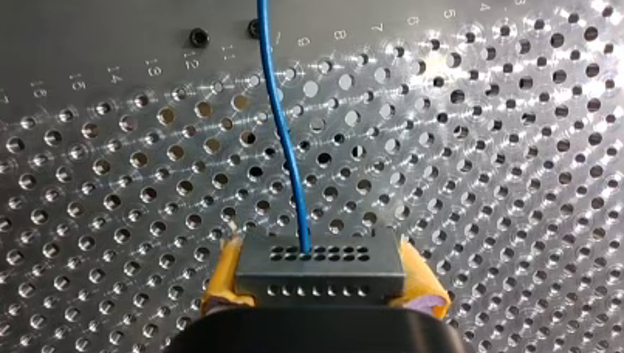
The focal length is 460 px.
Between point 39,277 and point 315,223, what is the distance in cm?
15.9

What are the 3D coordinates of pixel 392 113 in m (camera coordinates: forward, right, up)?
(0.265, 0.046, 0.035)

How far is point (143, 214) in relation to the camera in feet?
0.859

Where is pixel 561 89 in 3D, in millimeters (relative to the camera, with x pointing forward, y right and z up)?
(269, 143, 50)

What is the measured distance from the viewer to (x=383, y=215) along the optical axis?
0.275 metres

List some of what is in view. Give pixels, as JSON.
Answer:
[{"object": "grey connector", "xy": [319, 268]}]

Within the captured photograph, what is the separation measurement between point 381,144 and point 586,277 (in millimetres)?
162

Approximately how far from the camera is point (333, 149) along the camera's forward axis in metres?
0.265

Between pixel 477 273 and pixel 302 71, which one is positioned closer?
pixel 302 71

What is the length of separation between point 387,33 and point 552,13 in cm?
9.2

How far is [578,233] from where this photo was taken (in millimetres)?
288

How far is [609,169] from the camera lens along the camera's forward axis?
0.924 feet

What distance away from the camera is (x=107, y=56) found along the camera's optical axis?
0.801ft

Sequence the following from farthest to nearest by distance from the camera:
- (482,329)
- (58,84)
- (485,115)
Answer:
1. (482,329)
2. (485,115)
3. (58,84)

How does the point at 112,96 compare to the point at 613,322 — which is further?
the point at 613,322

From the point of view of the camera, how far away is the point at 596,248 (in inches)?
11.46

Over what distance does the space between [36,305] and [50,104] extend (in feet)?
0.379

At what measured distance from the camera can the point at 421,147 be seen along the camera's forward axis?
26.9 centimetres
